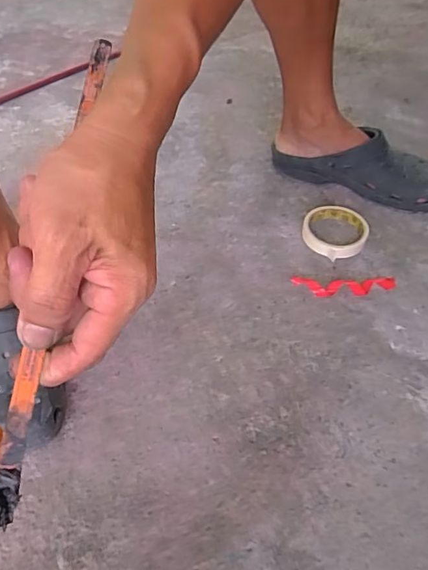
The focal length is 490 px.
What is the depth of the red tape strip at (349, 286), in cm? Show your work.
Edge pixels: (293, 284), (396, 284)
Physical size ≈ 13.3 cm
Size in the image = 396 - 293 = 103 px
Depth = focal length × physical size / size in the image = 490 × 13.3 / 103 = 63.3 cm
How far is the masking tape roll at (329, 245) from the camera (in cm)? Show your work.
Edge pixels: (300, 232), (369, 232)
Physical size ≈ 9.9 cm
Size in the image = 369 - 300 = 69 px
Depth = focal length × physical size / size in the image = 490 × 9.9 / 69 = 70.3 cm
